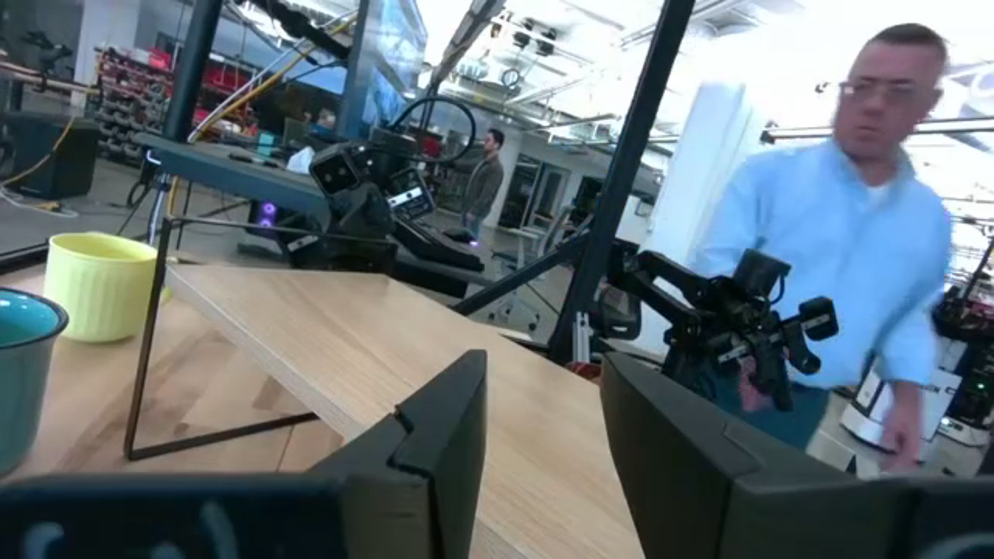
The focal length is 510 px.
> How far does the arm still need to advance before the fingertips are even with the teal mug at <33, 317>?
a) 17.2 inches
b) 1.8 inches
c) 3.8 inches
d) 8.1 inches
d
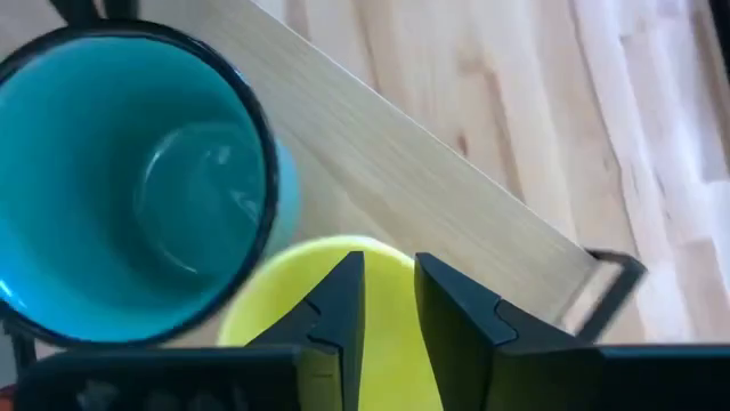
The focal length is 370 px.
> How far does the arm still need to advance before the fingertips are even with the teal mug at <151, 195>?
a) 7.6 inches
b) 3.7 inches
b
